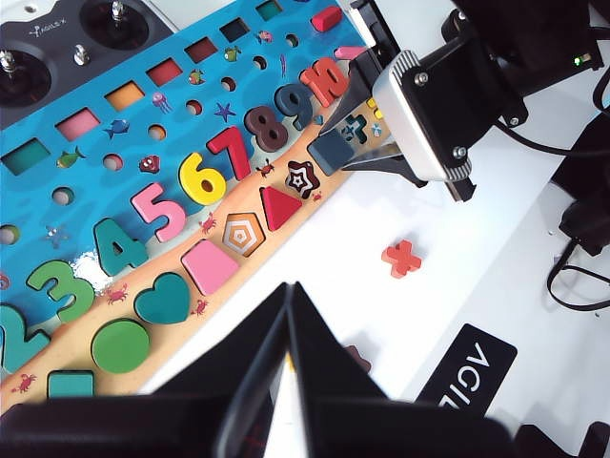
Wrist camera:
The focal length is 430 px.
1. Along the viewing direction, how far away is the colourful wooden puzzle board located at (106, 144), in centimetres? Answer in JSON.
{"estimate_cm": 30.3}
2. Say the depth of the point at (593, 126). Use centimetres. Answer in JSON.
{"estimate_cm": 56.1}
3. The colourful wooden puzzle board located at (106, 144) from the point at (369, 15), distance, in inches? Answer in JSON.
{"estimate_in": 7.9}
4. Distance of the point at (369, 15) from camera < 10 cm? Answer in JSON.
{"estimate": false}
